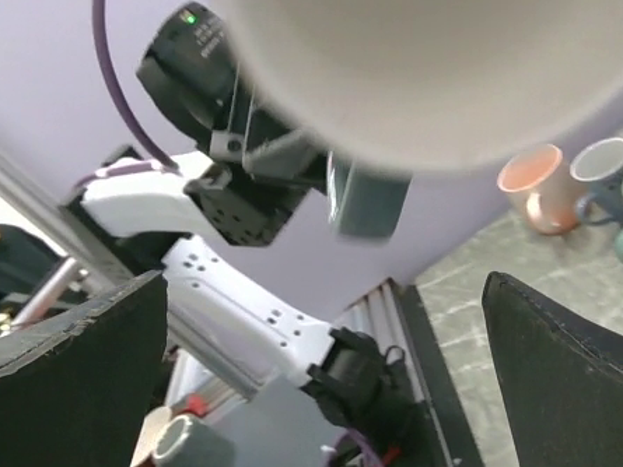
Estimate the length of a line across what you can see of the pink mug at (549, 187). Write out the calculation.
Real size ≈ 8.0 cm
Edge pixels: (516, 210), (571, 173)
Size in pixels = sqrt((571 - 516)^2 + (210 - 173)^2) = 66 px
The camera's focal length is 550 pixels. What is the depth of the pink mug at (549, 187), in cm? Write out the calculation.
Distance from the camera = focal length * real size / size in pixels = 550 * 8.0 / 66 = 66.7 cm
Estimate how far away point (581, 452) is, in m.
0.09
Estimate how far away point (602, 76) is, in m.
0.10
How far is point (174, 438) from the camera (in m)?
0.79
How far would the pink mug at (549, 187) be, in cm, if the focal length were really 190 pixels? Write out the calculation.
Distance from the camera = focal length * real size / size in pixels = 190 * 8.0 / 66 = 23.0 cm
